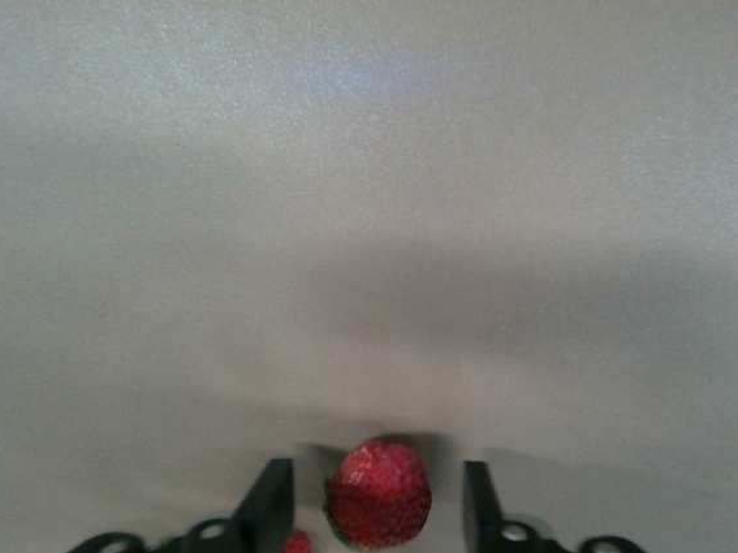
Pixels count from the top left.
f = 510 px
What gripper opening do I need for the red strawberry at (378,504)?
3.3 centimeters
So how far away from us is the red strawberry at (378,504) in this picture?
14.8 centimeters
